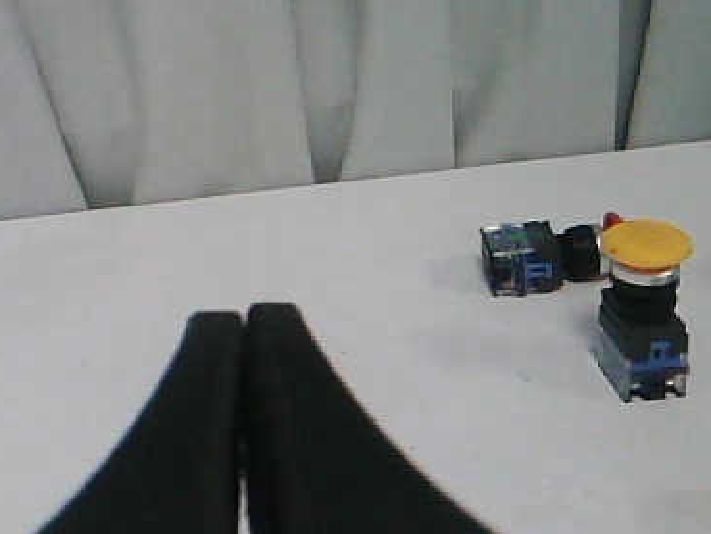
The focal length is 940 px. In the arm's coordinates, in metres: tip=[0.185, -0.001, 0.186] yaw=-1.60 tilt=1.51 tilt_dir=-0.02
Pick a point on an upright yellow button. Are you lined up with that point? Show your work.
Upright yellow button: at (646, 310)
Spot straight below the gripper: (262, 413)
Offset right in the picture ~ 0.163 m
Offset up in the picture ~ 0.250 m
Picture right, in the arm's axes = (cos(yaw), sin(yaw)) = (cos(-1.60), sin(-1.60)) = (-0.029, -1.000)
Picture up, in the arm's axes = (-sin(yaw), cos(yaw)) = (1.000, -0.029)
Move = offset right * picture right + offset up * picture up = 0.163 * (-0.029, -1.000) + 0.250 * (1.000, -0.029) = (0.245, -0.170) m
Goal = tip + move = (0.185, -0.001) + (0.245, -0.170) = (0.430, -0.171) m
Length of the move = sqrt(0.245**2 + (-0.170)**2) = 0.298 m
Lined up (within 0.02 m)? 0.298 >= 0.02, so no
